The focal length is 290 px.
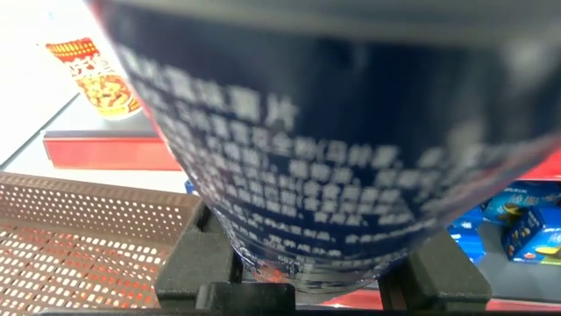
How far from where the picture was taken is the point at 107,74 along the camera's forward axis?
0.329 metres

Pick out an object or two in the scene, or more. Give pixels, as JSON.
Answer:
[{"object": "cart basket", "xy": [79, 228]}, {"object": "dark blue canister", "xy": [333, 175]}]
